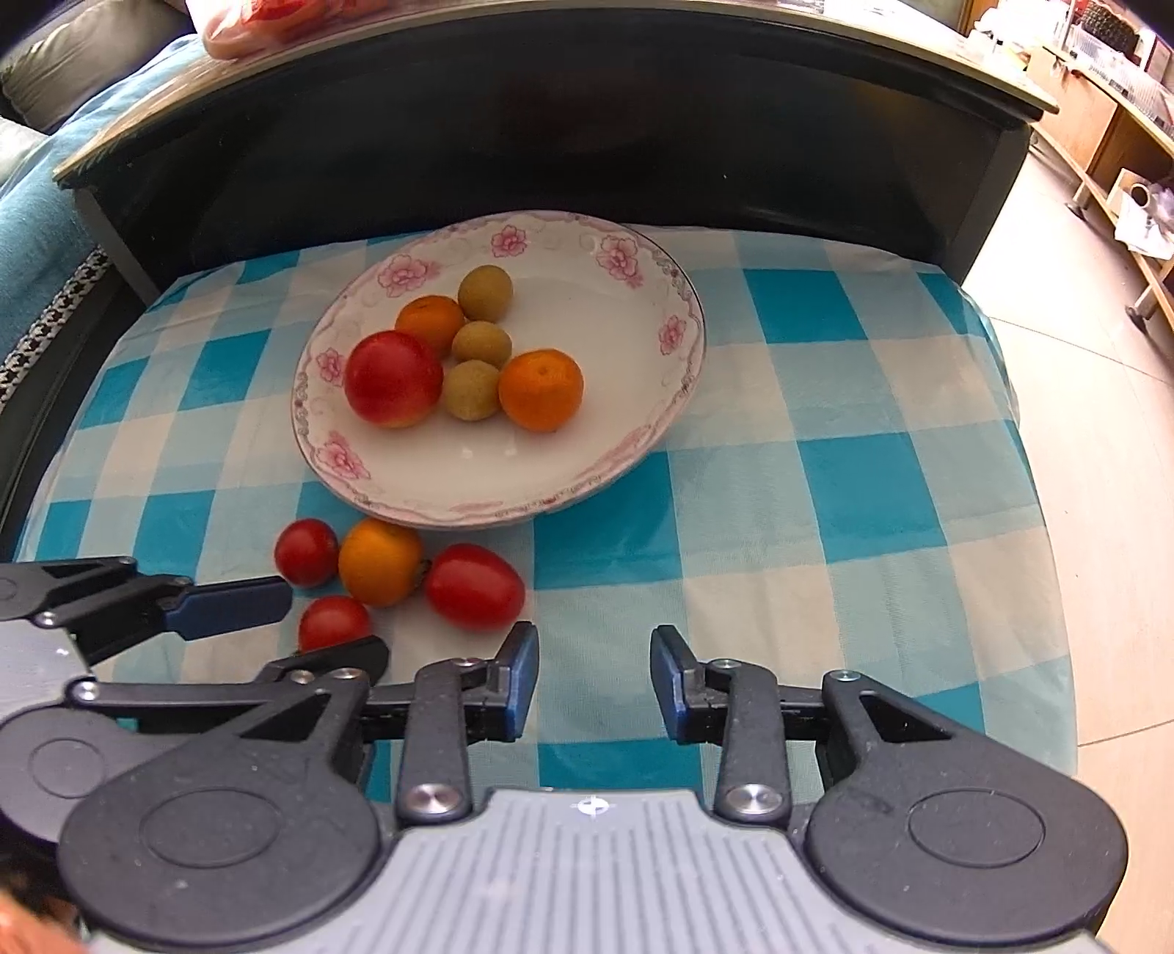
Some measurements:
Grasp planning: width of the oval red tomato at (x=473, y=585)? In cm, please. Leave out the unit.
3.4
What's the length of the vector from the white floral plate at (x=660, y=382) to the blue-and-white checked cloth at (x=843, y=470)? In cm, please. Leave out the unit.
8.5
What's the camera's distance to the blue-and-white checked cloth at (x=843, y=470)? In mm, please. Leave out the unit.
211
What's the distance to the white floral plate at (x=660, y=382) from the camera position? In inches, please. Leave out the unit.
8.4
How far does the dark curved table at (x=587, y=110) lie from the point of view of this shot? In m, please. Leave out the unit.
0.220
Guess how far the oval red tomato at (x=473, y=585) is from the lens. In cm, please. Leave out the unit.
18.1
